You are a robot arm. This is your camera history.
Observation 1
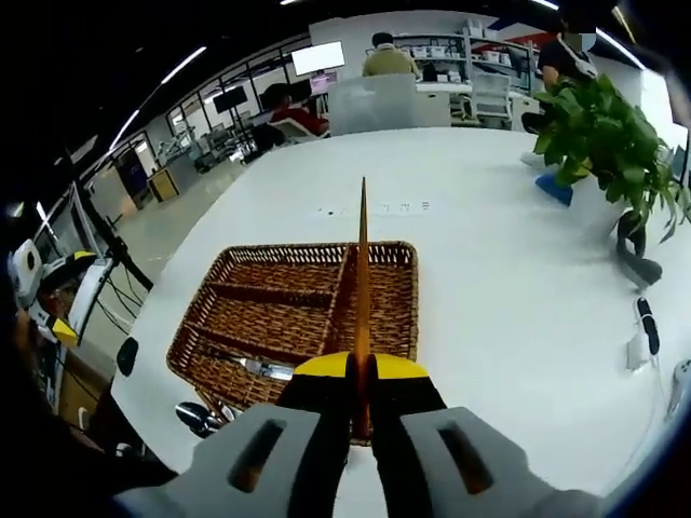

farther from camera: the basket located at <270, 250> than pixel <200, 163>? nope
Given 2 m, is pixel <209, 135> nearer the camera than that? nope
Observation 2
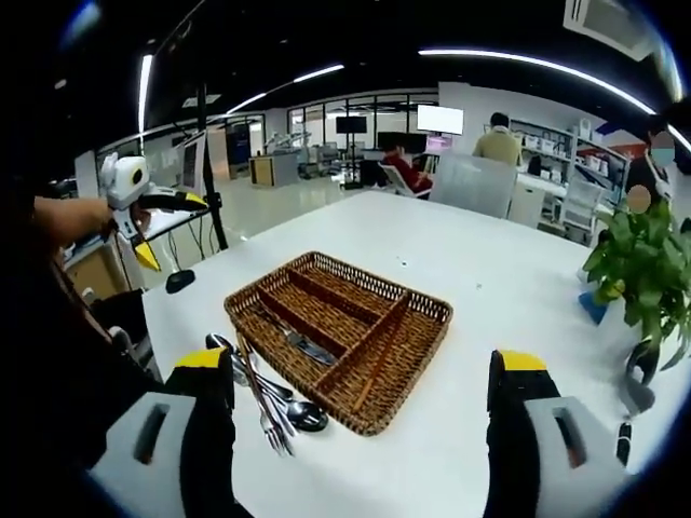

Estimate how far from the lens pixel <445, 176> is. about 1.134 m
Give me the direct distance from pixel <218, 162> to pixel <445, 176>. about 6.565 m
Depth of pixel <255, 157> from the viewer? about 4.864 m
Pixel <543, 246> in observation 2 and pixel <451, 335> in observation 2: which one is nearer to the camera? pixel <451, 335> in observation 2
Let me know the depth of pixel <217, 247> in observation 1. about 0.487 m
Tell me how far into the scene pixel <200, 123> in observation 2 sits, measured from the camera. about 0.573 m
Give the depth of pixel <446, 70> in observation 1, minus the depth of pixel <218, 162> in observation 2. -1.977 m
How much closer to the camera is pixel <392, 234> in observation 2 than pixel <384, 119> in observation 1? 0.180 m
